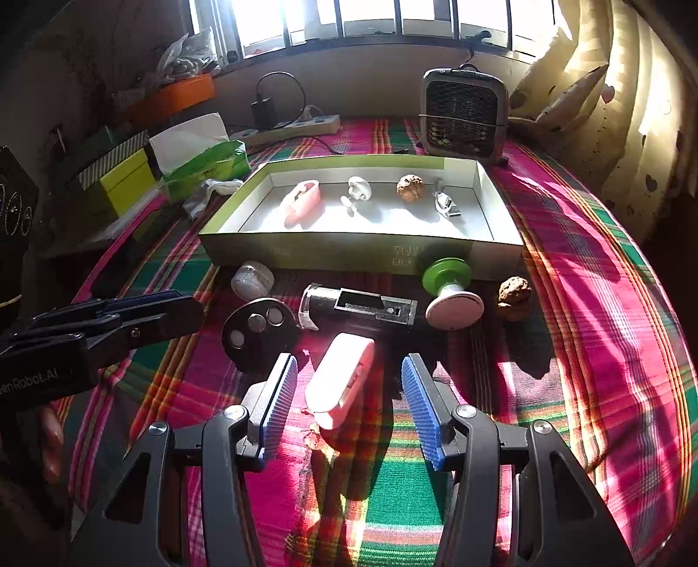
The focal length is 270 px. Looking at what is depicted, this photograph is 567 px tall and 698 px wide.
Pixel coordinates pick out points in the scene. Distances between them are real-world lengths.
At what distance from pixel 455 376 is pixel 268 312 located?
0.113 metres

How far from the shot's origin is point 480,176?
0.229 metres

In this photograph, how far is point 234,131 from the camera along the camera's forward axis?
516mm

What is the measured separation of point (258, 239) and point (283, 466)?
0.146 meters

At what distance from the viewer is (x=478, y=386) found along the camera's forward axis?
0.420 feet

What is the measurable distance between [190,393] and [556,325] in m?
0.246

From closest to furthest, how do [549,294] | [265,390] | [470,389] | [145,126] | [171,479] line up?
[171,479] < [265,390] < [470,389] < [549,294] < [145,126]

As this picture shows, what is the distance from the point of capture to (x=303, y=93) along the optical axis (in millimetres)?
519

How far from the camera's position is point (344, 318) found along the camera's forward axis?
146 mm

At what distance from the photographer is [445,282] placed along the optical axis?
149 millimetres

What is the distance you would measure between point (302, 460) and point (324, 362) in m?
0.053

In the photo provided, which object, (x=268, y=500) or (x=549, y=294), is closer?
(x=268, y=500)

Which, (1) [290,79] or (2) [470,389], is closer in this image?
(2) [470,389]

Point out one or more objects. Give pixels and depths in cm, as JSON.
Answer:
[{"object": "pink case", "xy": [345, 380], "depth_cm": 11.6}, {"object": "shallow box", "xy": [327, 253], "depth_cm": 18.0}, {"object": "walnut", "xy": [515, 297], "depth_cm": 13.4}, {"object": "black bottle", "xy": [358, 308], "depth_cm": 14.7}, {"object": "green-and-white spool", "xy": [449, 284], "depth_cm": 14.6}, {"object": "white jar", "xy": [252, 279], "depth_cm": 16.8}]

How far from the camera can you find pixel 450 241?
0.154 meters

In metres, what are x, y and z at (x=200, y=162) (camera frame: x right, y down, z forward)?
(-0.218, -0.195, 0.325)

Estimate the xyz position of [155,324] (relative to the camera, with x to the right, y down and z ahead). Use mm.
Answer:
(-84, 14, 95)

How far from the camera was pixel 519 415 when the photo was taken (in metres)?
0.112
